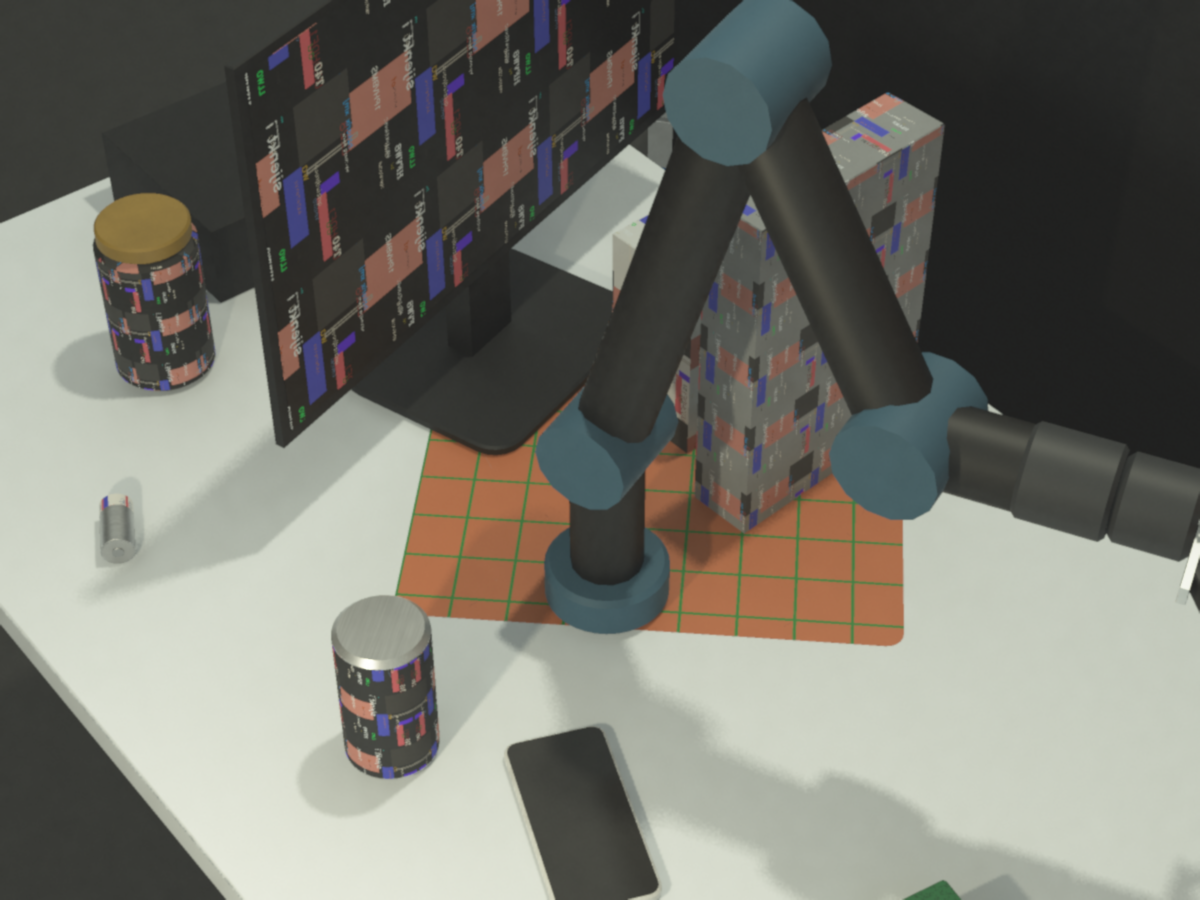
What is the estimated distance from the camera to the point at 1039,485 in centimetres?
131.1

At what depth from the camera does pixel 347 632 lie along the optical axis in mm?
1486

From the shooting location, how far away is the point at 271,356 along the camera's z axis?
1590 mm

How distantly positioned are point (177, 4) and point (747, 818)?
2693 mm

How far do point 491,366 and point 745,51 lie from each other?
621 mm

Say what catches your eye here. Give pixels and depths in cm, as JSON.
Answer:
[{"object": "can", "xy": [386, 686], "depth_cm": 148.0}, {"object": "battery", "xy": [117, 528], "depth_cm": 169.2}]

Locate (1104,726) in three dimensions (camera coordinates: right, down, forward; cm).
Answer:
(35.3, 19.4, 158.4)

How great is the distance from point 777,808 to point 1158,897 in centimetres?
25.6

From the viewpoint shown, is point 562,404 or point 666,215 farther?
point 562,404

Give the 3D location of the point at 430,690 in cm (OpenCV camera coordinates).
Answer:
(-11.3, 16.1, 151.4)

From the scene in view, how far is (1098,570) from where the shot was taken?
169.4cm

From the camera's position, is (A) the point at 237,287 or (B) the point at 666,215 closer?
(B) the point at 666,215

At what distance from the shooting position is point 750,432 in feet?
5.413

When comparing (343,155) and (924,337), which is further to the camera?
(924,337)

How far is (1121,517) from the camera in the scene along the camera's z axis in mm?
1302

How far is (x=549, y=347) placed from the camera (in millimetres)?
1866

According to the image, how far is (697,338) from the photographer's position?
1.710 meters

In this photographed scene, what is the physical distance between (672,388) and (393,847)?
444mm
